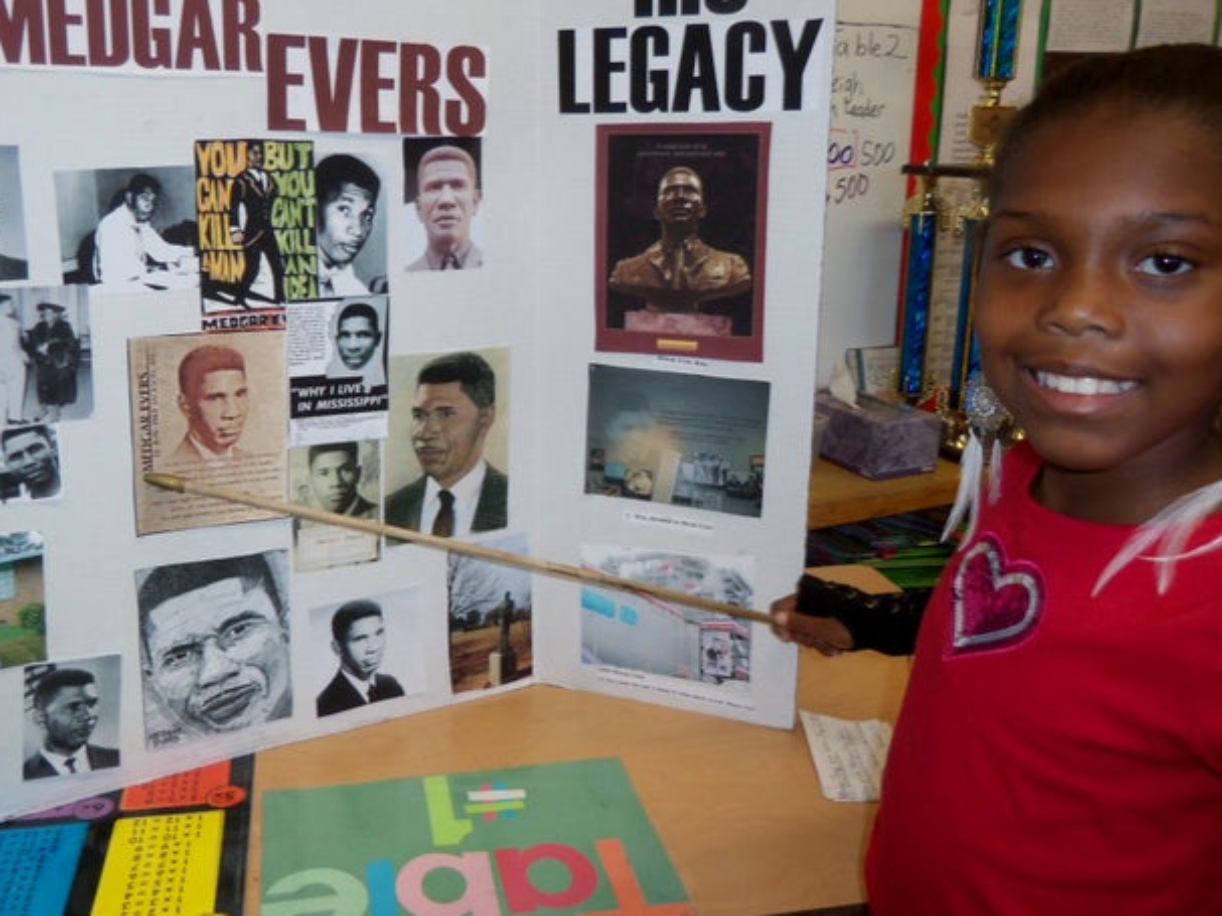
Can you tell whether the black and white photograph located at [214, 647] is broader than 0.3 ft? Yes.
Can you estimate how far the newspaper clipping located at [208, 423] is from the framed photograph on poster located at [681, 238]? 1.8 ft.
Tell me the actual length of the photo of man in suit and tie located at [451, 451]. 0.7 ft.
In the real world, how wide is the framed photograph on poster located at [681, 238]? 0.6 ft.
Does the newspaper clipping located at [208, 423] measure less than 1 ft from side to side? Yes.
